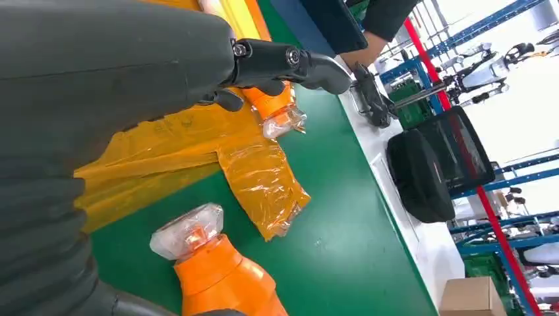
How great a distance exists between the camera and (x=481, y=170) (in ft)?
4.521

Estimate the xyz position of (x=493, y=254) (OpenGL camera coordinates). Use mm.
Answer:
(1535, -700, -2045)

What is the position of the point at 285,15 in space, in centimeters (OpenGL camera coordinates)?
(0.3, 29.8, -58.1)

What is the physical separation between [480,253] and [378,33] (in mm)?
2045

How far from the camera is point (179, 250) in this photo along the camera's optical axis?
0.715ft

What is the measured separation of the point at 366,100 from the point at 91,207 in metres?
0.705

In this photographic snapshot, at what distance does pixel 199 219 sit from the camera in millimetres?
229

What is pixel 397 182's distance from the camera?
31.26 inches

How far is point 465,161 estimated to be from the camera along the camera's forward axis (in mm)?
1402

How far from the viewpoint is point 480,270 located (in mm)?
2089

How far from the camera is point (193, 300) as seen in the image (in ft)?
0.709

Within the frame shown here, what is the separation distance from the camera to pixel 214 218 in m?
0.234

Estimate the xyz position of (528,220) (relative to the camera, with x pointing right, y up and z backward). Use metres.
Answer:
(1.914, -0.479, -2.185)

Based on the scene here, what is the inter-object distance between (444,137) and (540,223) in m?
1.514

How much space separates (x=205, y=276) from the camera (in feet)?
0.715
